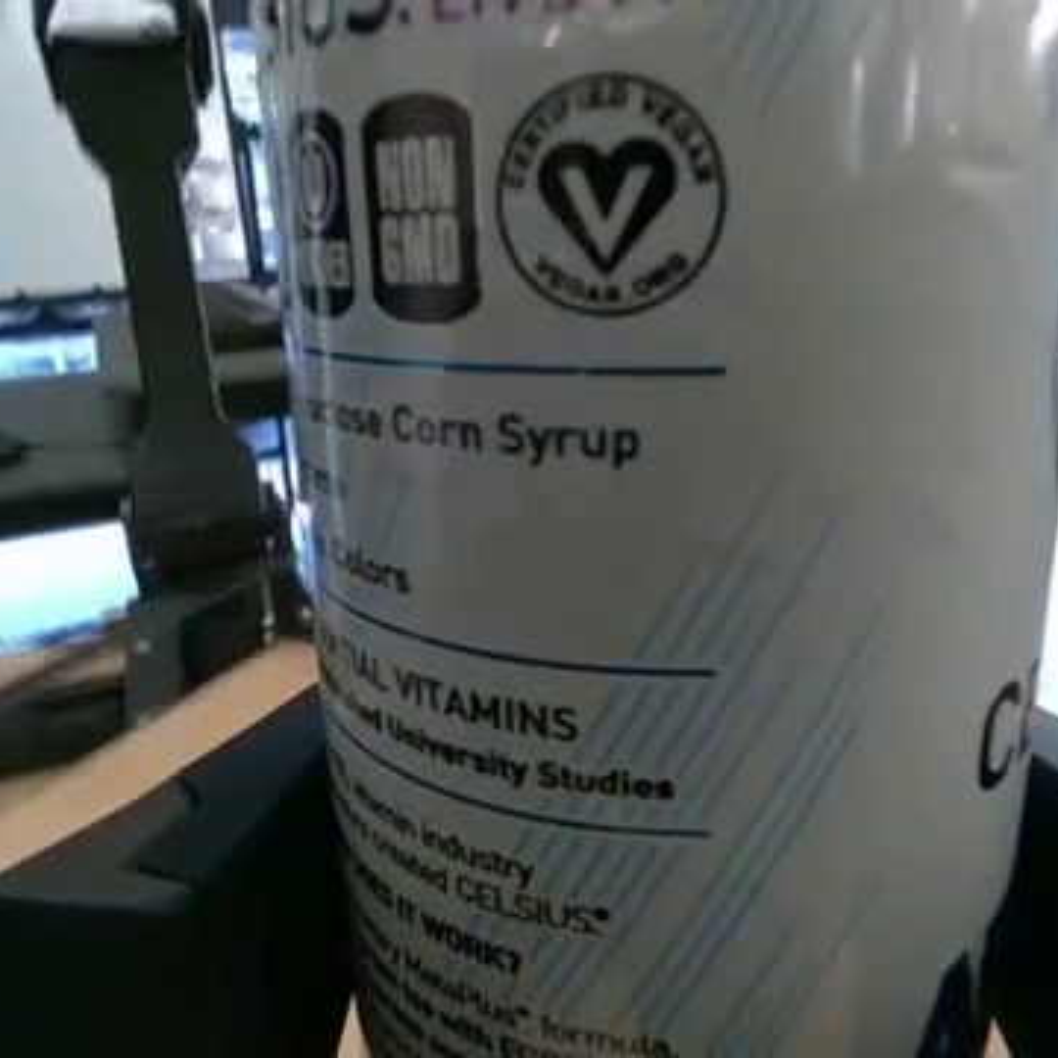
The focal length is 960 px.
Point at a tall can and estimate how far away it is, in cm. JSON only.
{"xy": [683, 230], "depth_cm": 5.0}
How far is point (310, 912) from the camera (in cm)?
7.5
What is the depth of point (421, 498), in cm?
5.8
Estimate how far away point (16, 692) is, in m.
0.593
